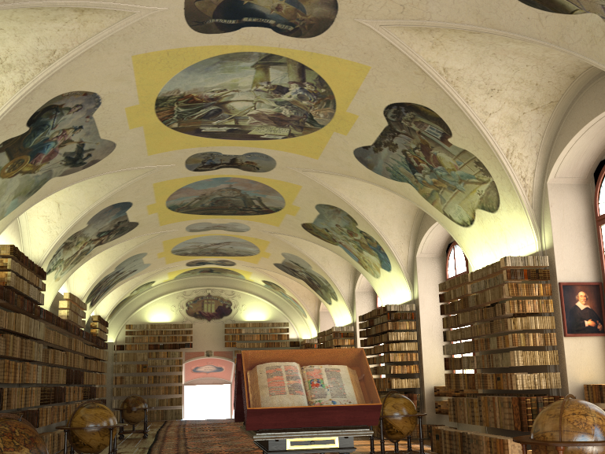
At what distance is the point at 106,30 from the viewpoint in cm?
1090

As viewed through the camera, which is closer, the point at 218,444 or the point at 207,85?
the point at 207,85

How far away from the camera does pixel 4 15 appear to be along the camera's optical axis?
32.6ft

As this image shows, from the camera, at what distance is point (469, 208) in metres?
15.4

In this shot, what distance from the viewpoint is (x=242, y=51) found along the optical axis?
12.6m

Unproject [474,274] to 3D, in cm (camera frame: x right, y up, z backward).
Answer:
(359, -100, -1454)

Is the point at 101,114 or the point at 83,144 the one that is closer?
the point at 101,114

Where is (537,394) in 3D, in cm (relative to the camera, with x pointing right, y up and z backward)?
(432, -308, -1278)

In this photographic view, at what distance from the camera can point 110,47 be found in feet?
37.5

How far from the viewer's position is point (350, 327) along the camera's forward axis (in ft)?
92.2

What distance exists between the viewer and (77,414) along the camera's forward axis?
41.6 feet

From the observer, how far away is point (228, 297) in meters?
37.6

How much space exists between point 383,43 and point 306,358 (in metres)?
6.73

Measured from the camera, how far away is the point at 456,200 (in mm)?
15628

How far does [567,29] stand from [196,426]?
2326cm

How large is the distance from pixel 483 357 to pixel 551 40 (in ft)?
21.9

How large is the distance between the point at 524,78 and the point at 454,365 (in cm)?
653

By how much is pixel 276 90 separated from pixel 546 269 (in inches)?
249

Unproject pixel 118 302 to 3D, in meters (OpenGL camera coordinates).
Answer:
(-9.15, -3.76, -34.65)

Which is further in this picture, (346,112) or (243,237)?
(243,237)

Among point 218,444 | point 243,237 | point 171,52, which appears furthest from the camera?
point 243,237

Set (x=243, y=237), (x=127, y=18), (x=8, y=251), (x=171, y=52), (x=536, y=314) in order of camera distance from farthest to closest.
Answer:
(x=243, y=237)
(x=8, y=251)
(x=536, y=314)
(x=171, y=52)
(x=127, y=18)

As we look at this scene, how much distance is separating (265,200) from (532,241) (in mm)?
10378
